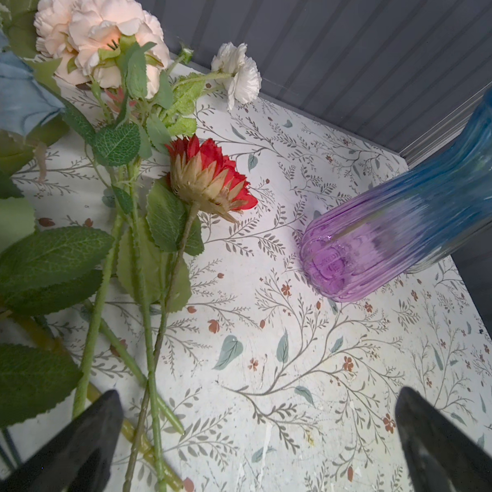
> With a left-right mirroring error, which side of the gripper would the purple-blue vase show up on in the camera image, right or left?
Left.
> If the arms must not cross, with one working from the image's left and the other from its right, which object goes to the left arm, the white flower located at column 231, row 62 or the purple-blue vase?
The white flower.
> In 'the white flower located at column 231, row 62 is ___ the camera than the orange flower located at column 206, row 181', which phrase, closer to or farther from, would make the sentence wrong?
Closer to.
> If the photo is revealed on screen with an upward wipe, which of the white flower located at column 231, row 62 or the purple-blue vase shows up first?
The purple-blue vase.
> Comparing closeness to the camera, which of these claims is accurate: the orange flower located at column 206, row 181 is nearer or the white flower located at column 231, row 62 is nearer?
The orange flower is nearer.
